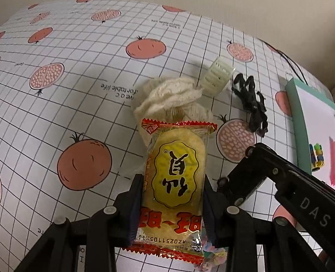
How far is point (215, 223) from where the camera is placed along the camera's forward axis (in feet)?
0.232

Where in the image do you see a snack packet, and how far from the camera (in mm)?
(173, 189), 96 mm

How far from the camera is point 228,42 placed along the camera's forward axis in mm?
314

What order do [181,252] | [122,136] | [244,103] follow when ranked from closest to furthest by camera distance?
[181,252], [122,136], [244,103]

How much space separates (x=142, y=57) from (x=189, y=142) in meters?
0.208

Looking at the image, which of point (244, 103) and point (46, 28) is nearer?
point (244, 103)

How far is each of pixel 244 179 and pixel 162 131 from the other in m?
0.093

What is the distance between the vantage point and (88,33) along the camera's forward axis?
0.273 meters

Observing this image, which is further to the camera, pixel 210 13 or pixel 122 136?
pixel 210 13

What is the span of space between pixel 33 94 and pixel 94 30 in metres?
0.185

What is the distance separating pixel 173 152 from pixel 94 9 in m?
0.452

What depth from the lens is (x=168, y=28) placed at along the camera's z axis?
0.998ft

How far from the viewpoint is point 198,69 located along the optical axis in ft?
0.858

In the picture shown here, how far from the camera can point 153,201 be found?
9.4cm

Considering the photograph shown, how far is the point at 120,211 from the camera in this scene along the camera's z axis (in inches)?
2.99

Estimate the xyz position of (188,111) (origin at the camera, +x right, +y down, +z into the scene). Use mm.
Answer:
(21, -25, 173)

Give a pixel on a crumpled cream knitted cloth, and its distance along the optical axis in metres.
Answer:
(173,97), 0.171 metres

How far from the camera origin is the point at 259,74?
0.941 feet

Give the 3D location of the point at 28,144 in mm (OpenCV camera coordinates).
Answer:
(-191, 11, 174)

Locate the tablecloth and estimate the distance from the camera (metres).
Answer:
[33,117], 0.189 metres
